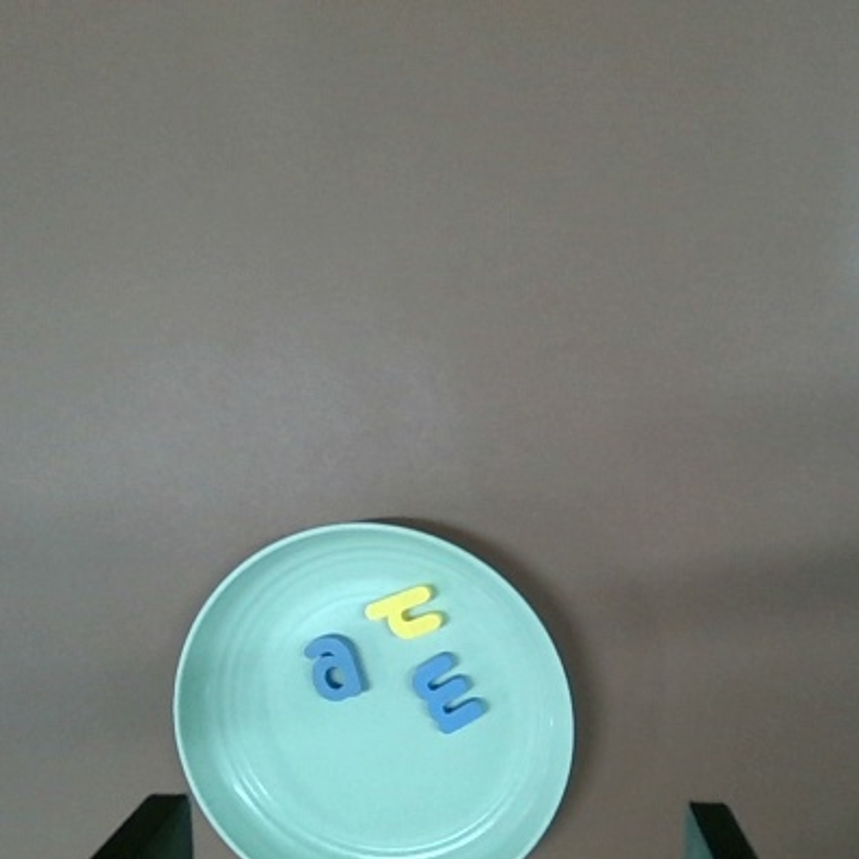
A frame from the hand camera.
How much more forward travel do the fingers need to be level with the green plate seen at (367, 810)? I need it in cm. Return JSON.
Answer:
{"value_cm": 26.2}
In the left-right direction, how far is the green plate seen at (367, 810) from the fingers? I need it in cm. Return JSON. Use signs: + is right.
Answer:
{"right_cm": -5.5}
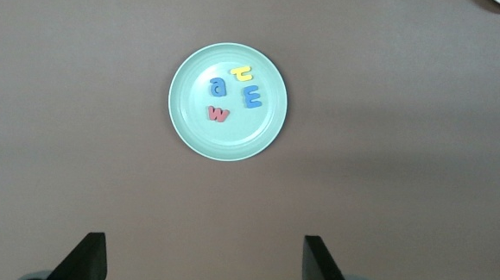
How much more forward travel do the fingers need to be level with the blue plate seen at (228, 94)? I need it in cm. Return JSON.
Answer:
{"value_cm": 42.5}
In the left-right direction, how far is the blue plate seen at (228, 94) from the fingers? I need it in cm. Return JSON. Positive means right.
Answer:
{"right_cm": 1.3}
